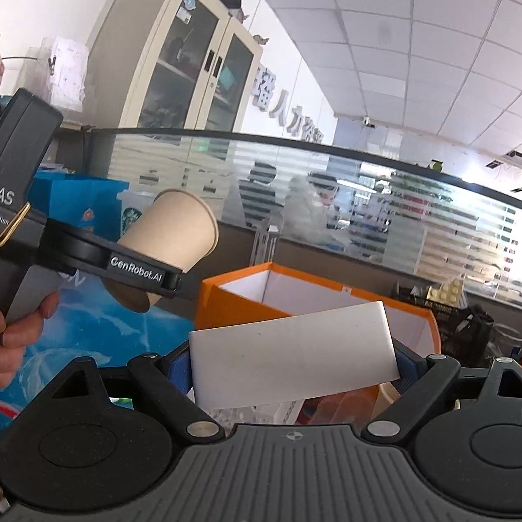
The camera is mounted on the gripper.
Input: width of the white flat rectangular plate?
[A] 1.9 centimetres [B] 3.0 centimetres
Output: [B]
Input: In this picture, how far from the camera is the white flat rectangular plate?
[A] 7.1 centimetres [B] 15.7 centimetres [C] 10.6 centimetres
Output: [C]
